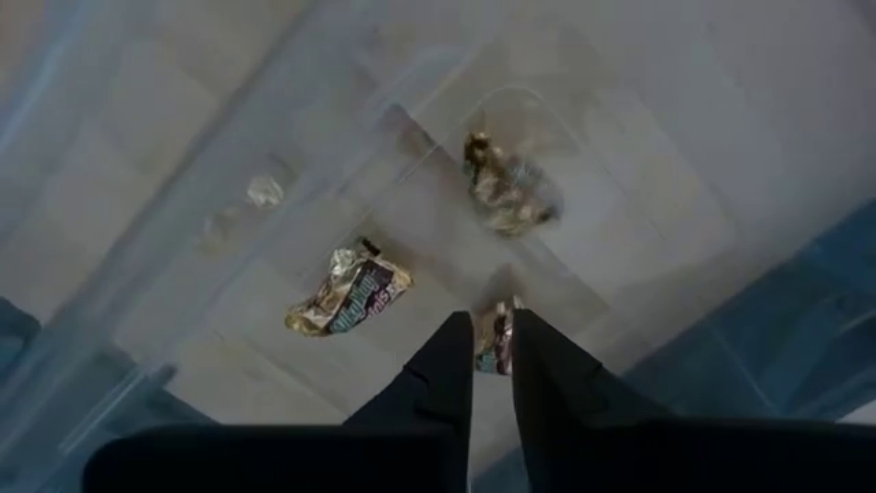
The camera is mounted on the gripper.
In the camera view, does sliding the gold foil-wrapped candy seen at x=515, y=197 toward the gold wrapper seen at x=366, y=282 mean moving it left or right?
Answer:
Left.
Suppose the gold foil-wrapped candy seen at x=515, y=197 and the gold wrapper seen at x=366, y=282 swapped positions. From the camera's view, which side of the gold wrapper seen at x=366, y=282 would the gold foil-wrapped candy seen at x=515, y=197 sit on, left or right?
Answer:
Left.
